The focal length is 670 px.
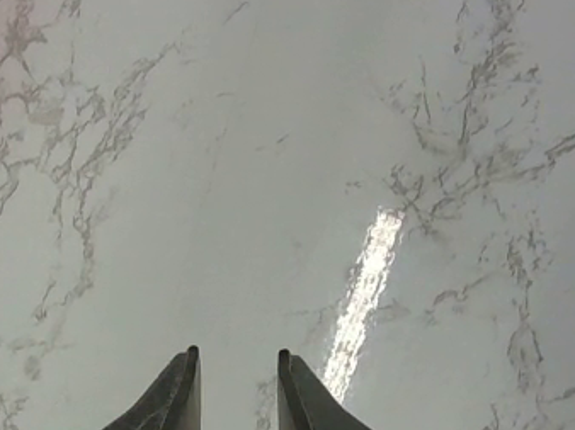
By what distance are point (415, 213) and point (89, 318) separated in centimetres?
17.4

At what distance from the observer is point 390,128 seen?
26.0 centimetres

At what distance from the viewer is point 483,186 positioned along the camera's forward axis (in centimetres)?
24.2

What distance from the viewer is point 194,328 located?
0.30 m

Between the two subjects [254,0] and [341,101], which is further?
[254,0]

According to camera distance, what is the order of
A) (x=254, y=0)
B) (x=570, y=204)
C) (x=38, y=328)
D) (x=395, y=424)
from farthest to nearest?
(x=38, y=328), (x=254, y=0), (x=395, y=424), (x=570, y=204)

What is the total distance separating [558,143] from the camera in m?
0.23

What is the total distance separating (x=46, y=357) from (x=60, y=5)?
0.605ft

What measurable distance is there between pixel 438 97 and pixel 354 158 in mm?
38

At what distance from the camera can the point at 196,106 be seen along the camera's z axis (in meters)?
0.30

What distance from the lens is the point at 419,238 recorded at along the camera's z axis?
25.1cm

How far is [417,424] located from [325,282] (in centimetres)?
6.5

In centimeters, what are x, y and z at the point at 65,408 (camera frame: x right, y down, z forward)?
(-11.6, 10.1, 33.3)

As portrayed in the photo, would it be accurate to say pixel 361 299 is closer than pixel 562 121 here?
No

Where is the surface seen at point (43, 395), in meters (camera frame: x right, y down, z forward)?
(-0.131, 0.096, 0.341)

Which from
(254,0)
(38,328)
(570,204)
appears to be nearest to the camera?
(570,204)

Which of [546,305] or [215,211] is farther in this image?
[215,211]

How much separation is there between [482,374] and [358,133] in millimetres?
102

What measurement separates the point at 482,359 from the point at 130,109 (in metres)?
0.20

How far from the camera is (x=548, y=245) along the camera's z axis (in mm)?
230

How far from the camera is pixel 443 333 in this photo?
0.803 ft

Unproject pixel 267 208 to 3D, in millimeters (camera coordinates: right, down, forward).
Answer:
(-9, -2, 283)

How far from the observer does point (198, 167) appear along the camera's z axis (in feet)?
0.99
